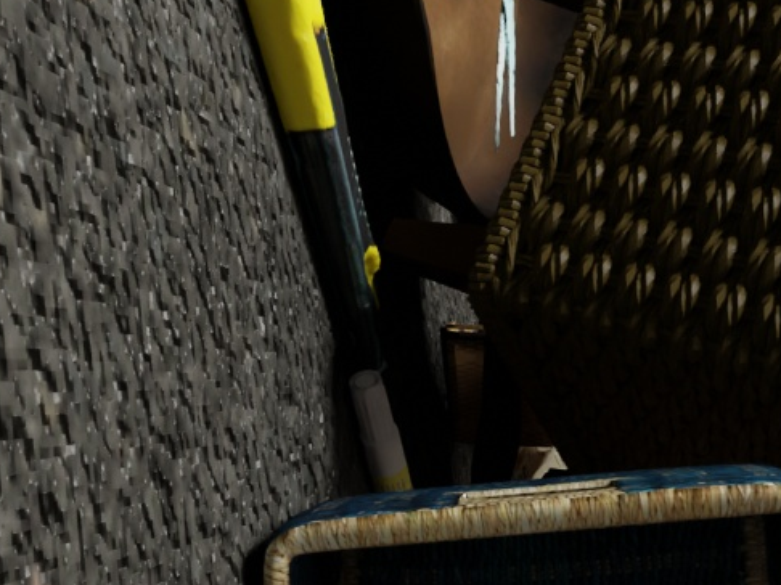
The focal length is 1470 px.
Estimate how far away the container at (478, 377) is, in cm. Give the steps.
Edges: (448, 323), (520, 445)
Physical size ~ 7.5 cm
Apparent size = sqrt((520 - 448)**2 + (445 - 323)**2) = 142 px
Distance = focal length * physical size / apparent size = 1470 * 7.5 / 142 = 77.6 cm
